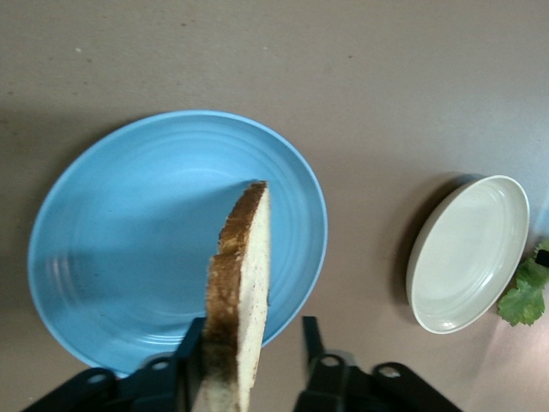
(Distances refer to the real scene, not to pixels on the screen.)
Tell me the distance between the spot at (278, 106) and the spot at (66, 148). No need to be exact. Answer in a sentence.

The straight-line distance between the spot at (278, 106) and the spot at (66, 148) is 14 cm.

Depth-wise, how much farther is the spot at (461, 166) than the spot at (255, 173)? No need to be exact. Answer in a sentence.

The spot at (461, 166) sits deeper in the scene than the spot at (255, 173), by 12 cm.

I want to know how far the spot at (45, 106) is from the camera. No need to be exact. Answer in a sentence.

The spot at (45, 106) sits 19 cm from the camera.

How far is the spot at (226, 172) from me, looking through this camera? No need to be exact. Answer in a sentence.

From the lens, the spot at (226, 172) is about 24 cm away.

